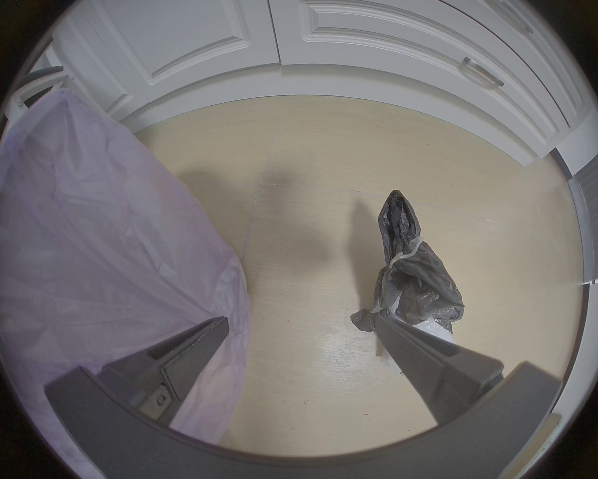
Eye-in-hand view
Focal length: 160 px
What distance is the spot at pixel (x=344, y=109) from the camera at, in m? approx. 0.276 metres
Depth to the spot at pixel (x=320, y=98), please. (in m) approx. 0.291 metres
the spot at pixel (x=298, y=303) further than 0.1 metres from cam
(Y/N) Y
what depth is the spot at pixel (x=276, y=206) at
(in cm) approx. 23.8 centimetres
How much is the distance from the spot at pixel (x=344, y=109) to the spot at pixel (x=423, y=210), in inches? approx. 10.0 inches
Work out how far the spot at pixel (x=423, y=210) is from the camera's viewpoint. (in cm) approx. 21.2 centimetres
